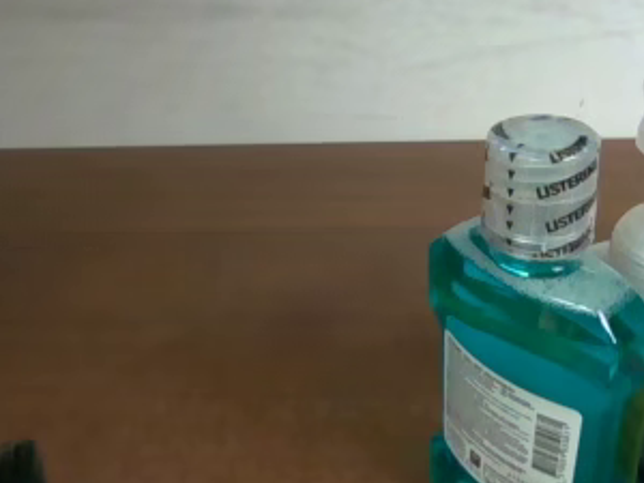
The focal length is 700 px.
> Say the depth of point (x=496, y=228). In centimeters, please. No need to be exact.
20
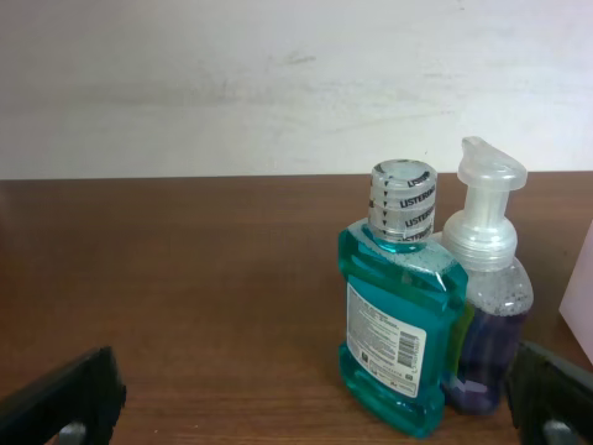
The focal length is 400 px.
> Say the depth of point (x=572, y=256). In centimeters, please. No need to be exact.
41
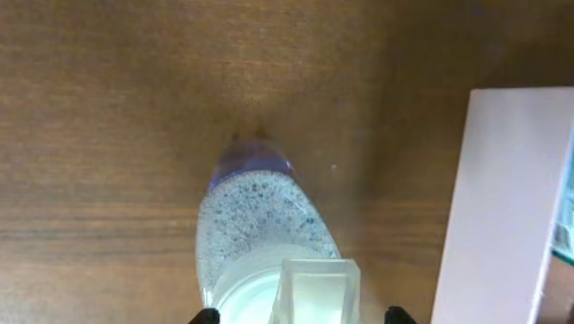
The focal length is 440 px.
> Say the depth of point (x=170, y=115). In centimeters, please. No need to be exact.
25
